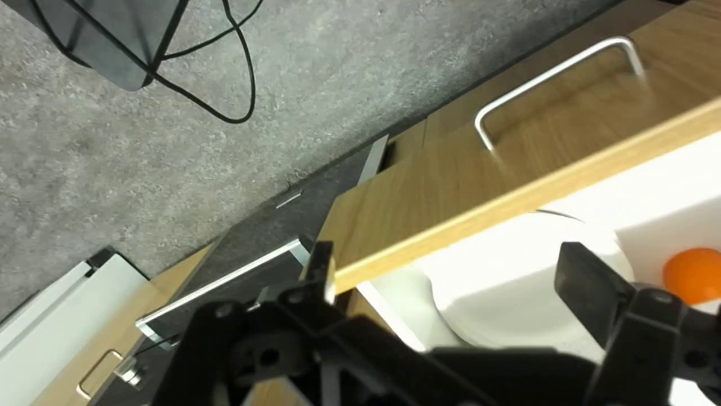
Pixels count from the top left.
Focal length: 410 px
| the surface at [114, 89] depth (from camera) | 4.0 feet. |
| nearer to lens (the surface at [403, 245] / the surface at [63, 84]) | The surface at [403, 245]. |
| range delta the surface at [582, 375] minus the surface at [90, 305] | -4.6 feet. |
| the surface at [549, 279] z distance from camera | 1.3 feet. |
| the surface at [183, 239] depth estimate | 4.9 feet. |
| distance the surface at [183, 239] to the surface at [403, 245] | 4.6 feet. |
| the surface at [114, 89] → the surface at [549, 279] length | 4.3 feet. |
